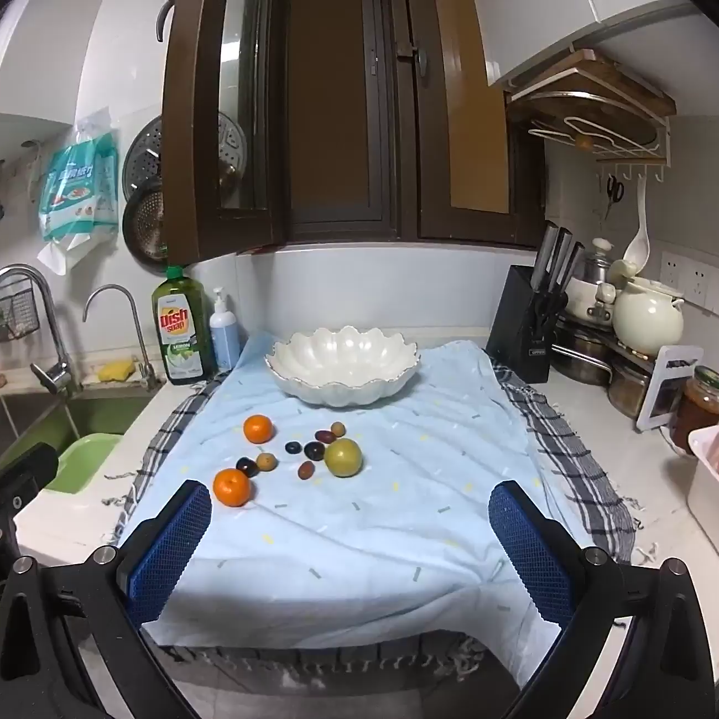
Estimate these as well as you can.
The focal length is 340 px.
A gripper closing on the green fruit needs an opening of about 46 mm.
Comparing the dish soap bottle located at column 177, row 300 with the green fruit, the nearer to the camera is the green fruit.
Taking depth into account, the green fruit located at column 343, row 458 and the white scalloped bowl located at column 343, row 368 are 319 mm apart.
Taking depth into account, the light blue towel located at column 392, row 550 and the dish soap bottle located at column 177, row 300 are 579 mm apart.
